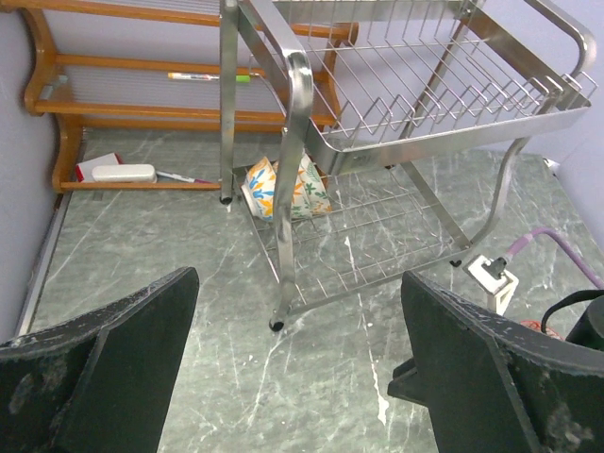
The estimated depth of the spot at pixel (107, 26) from the camera is 61 centimetres.
Between the spot at pixel (534, 362) and the spot at pixel (385, 62), the one more in the foreground is the spot at pixel (534, 362).
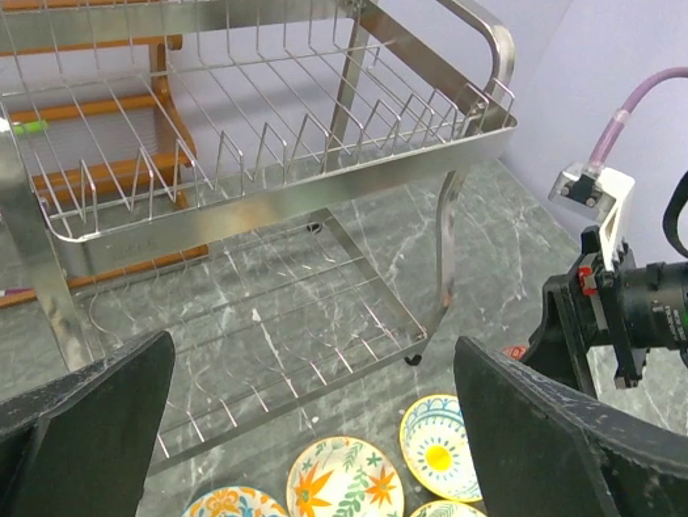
The estimated depth of the spot at pixel (522, 293) from the camera is 83 centimetres.
Between the spot at pixel (260, 449) and the spot at pixel (362, 190), the one more in the foreground is the spot at pixel (362, 190).
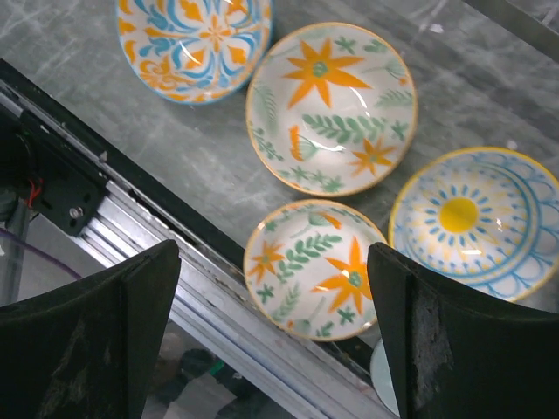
The estimated depth of the spot at pixel (286, 48) from the camera is 25 centimetres.
Between the spot at pixel (392, 54) and the spot at pixel (270, 316), the one more in the foreground is the spot at pixel (392, 54).
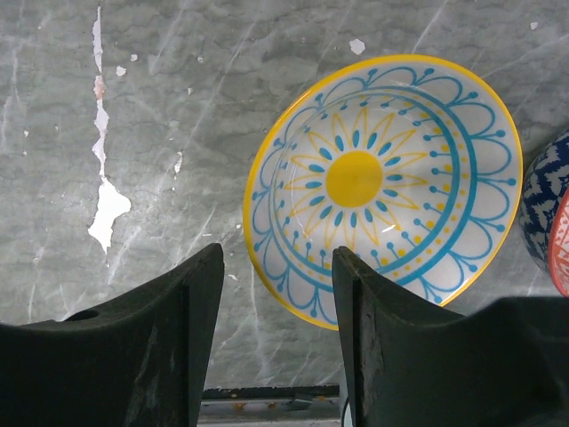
The estimated depth of the spot at pixel (314, 21) from the camera is 16 centimetres.
Between the spot at pixel (509, 266) and the spot at pixel (180, 80), the one more in the foreground is the spot at pixel (180, 80).
